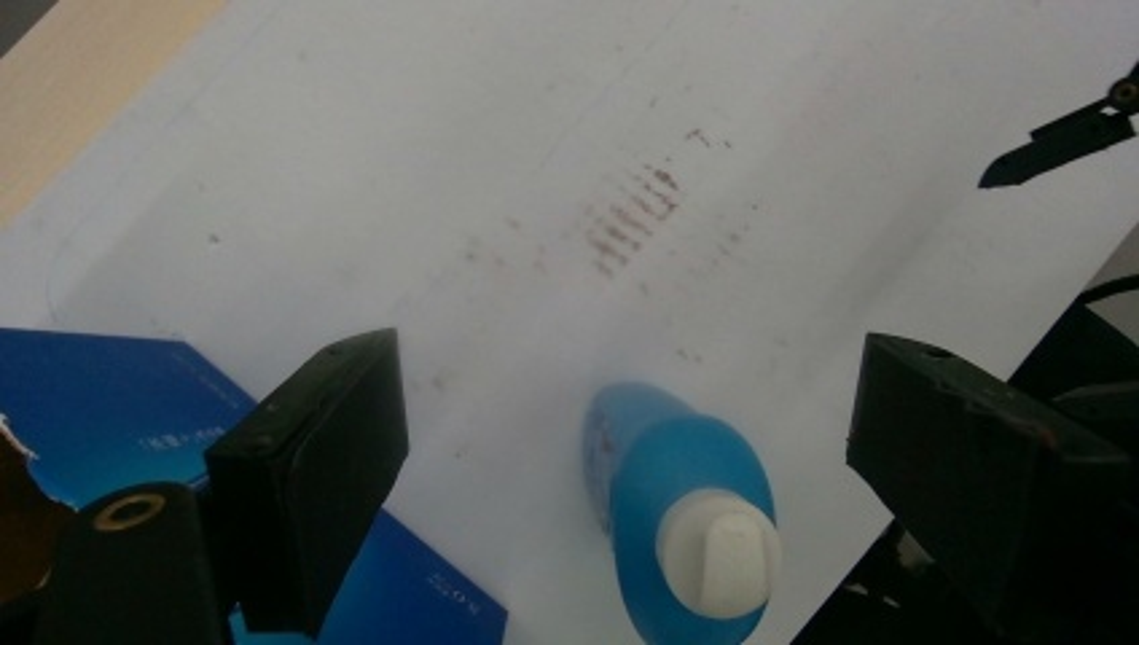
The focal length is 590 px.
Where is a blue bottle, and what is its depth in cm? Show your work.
Position in the image: (678, 487)
Opposite edges: (611, 535), (767, 484)
Size in pixels = sqrt((767 - 611)^2 + (535 - 484)^2) = 164 px
Actual size: about 5.1 cm
Depth = focal length * actual size / size in pixels = 590 * 5.1 / 164 = 18.3 cm
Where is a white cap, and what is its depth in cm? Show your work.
Position in the image: (718, 538)
Opposite edges: (659, 553), (780, 553)
Size in pixels = 780 - 659 = 121 px
Actual size: about 3.1 cm
Depth = focal length * actual size / size in pixels = 590 * 3.1 / 121 = 15.1 cm
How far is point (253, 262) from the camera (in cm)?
33.8
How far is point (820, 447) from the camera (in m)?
0.35
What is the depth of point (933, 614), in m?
0.40
